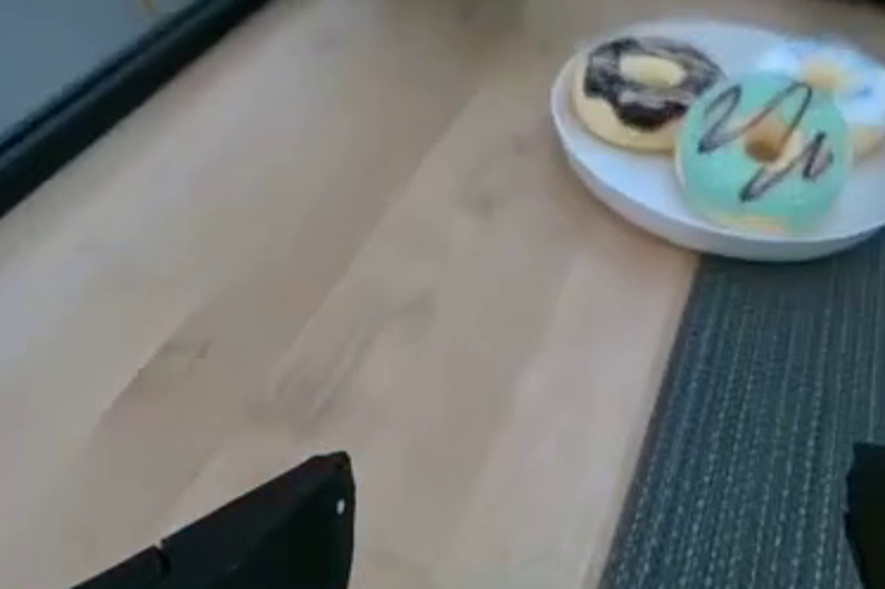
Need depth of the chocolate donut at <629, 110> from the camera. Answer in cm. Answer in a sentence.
The distance from the camera to the chocolate donut at <629, 110> is 39.0 cm.
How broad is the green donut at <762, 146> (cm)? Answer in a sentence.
The width across the green donut at <762, 146> works out to 7.9 cm.
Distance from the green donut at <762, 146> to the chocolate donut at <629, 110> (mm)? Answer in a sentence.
The distance separating the chocolate donut at <629, 110> and the green donut at <762, 146> is roughly 70 mm.
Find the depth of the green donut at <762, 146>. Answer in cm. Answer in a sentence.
Measured from the camera, the green donut at <762, 146> is 36.1 cm away.
